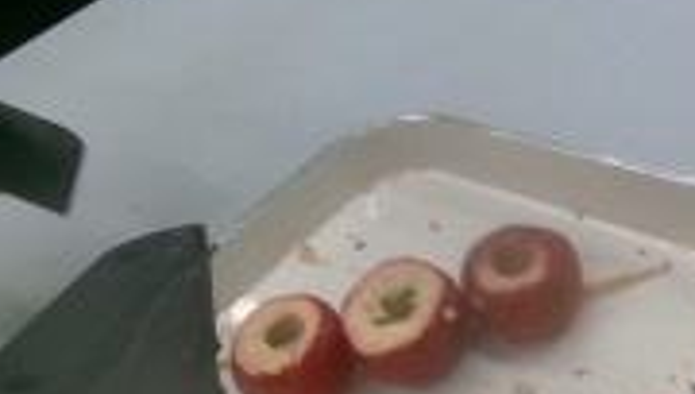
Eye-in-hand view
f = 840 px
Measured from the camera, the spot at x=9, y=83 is 49cm away.
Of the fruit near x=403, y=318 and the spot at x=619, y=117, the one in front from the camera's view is the fruit near x=403, y=318.
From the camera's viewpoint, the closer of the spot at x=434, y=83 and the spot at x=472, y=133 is the spot at x=472, y=133.
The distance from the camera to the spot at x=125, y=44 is 48cm.
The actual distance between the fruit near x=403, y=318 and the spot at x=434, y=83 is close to 15cm.
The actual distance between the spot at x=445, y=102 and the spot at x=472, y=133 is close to 6cm.
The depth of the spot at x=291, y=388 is 20cm.
